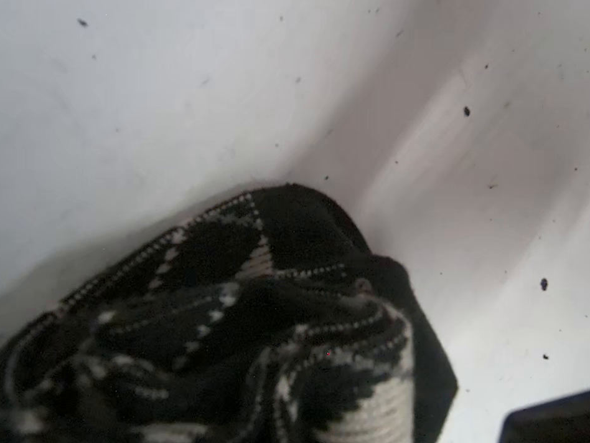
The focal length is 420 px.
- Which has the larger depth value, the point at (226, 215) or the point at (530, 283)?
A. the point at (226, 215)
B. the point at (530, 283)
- B
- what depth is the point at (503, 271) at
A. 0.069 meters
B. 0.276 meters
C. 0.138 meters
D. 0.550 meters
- C
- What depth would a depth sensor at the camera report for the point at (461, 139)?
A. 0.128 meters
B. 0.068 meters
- A
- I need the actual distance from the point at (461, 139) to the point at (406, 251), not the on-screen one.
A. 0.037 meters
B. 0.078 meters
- A
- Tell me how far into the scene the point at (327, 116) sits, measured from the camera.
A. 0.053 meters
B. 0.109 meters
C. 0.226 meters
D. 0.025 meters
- B
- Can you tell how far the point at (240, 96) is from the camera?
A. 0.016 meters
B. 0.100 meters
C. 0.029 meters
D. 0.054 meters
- B
